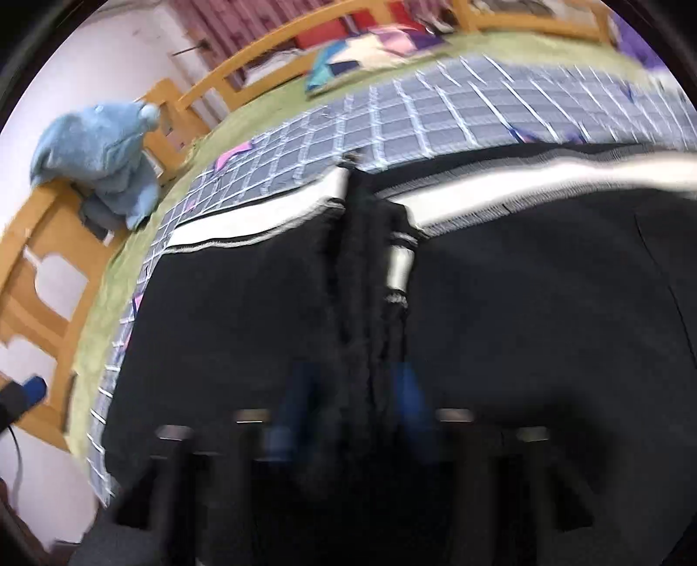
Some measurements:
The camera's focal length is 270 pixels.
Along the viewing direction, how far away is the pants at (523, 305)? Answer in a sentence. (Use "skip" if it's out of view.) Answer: The pants at (523, 305) sits about 0.100 m away.
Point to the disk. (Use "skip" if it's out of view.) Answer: skip
